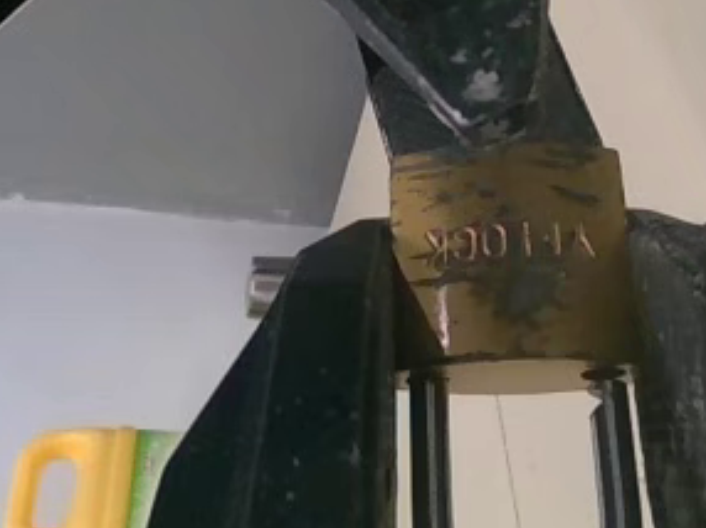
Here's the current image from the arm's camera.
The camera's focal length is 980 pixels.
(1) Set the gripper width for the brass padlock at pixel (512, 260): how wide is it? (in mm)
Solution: 21 mm.
